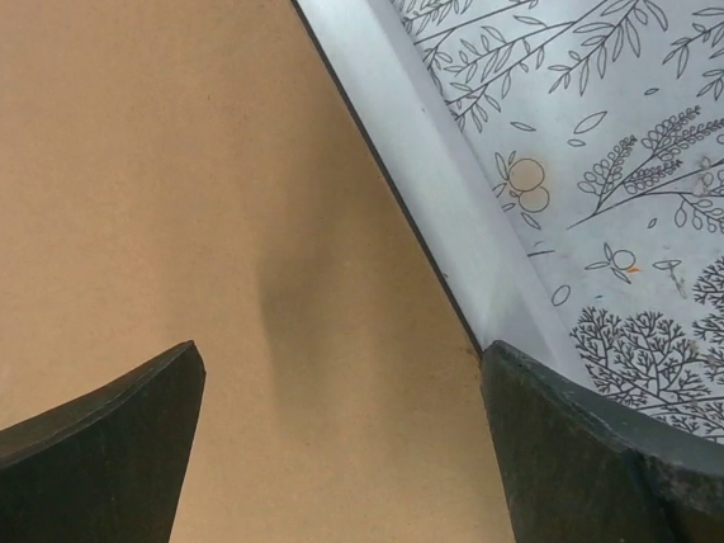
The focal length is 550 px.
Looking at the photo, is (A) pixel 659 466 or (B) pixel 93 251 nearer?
(A) pixel 659 466

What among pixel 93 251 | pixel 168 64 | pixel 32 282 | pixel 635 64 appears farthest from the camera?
pixel 32 282

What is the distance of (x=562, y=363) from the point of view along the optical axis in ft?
0.550

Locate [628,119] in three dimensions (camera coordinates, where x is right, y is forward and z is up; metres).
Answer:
(0.072, 0.151, 0.041)

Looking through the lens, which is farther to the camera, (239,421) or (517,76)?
(239,421)

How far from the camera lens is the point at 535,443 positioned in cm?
10.7

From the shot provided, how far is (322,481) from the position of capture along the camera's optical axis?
193 millimetres

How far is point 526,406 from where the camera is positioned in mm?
113

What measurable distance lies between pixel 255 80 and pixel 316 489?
142 mm

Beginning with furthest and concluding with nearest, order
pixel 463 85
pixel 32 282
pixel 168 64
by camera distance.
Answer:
1. pixel 32 282
2. pixel 168 64
3. pixel 463 85

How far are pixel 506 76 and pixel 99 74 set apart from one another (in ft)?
0.486

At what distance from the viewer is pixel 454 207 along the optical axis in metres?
0.160

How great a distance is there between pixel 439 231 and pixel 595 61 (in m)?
0.062

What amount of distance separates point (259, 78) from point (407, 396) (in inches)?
4.43

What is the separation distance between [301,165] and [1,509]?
0.431 feet

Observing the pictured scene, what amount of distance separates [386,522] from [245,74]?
157 millimetres

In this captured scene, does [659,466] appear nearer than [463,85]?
Yes

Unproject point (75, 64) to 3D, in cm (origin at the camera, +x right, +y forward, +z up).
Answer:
(-11.1, 20.9, 8.0)

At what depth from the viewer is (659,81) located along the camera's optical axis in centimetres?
14.6

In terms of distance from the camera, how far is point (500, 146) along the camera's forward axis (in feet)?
0.546

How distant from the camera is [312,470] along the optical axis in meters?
0.194

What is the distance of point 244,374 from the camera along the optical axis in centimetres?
19.9

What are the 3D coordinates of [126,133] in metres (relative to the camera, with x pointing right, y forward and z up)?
(-0.088, 0.203, 0.051)
